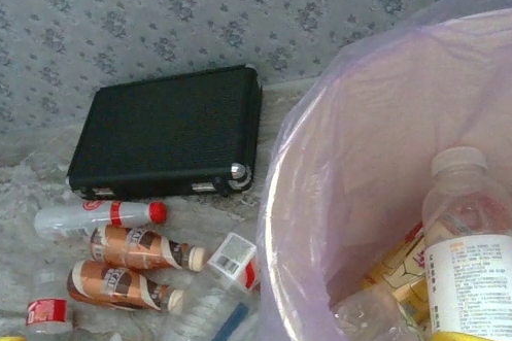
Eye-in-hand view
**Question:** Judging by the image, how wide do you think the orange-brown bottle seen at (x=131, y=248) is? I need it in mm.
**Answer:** 52mm.

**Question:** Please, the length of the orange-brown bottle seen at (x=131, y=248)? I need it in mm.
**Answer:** 161mm.

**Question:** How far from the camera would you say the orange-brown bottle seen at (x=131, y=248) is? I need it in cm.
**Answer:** 54cm.

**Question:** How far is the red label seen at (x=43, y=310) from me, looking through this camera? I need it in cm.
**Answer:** 54cm.

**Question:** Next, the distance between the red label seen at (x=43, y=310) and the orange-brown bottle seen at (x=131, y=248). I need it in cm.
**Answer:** 14cm.

